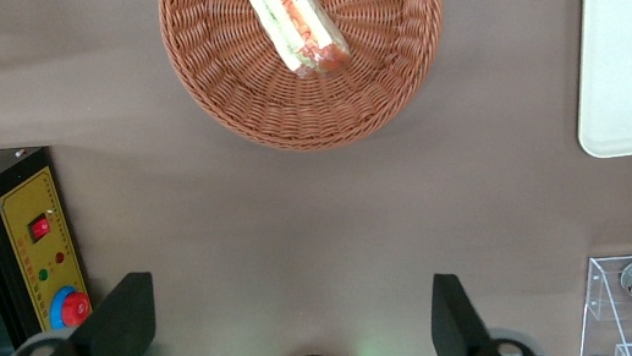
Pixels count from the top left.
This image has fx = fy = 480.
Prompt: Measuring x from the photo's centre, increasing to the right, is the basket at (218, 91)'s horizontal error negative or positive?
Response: negative

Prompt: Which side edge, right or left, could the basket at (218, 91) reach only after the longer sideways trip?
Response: right

